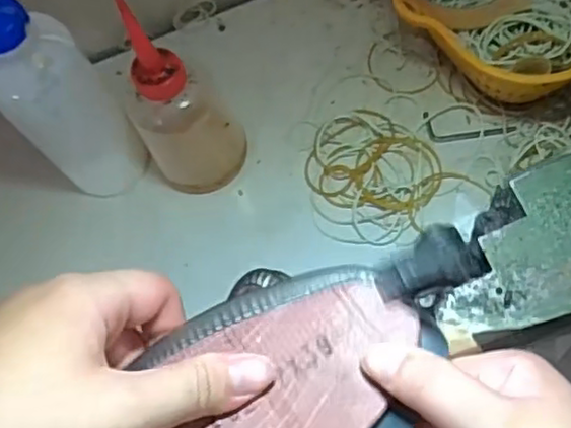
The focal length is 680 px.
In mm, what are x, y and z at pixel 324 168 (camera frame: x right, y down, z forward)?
(29, -33, 498)

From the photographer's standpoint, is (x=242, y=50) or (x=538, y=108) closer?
(x=538, y=108)

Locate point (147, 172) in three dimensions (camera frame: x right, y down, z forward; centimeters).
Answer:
(-9.6, -2.9, 51.8)

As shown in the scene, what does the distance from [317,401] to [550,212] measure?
0.12 metres

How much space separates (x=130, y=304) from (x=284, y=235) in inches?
9.13

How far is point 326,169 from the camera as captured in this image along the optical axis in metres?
0.50

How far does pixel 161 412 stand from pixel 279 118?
1.033ft

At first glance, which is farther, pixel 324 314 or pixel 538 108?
pixel 538 108

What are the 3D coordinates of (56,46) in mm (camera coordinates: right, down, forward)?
(-121, -91, 398)

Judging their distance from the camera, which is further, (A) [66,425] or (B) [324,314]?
(B) [324,314]

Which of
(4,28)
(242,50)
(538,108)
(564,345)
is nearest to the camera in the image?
(4,28)

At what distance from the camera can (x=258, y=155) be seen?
0.52m

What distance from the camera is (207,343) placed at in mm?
280

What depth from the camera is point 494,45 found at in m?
0.45

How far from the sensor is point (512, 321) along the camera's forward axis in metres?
0.27

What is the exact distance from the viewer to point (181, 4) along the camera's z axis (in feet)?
1.82

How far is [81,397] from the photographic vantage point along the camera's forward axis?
0.22 metres

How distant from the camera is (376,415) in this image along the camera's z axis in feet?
0.83

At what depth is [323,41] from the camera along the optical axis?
535 millimetres

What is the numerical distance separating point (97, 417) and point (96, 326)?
0.112 feet

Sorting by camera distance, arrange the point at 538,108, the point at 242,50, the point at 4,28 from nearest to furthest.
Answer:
the point at 4,28
the point at 538,108
the point at 242,50

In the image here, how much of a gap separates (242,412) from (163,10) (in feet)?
1.25

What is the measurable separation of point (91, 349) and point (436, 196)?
11.84 inches
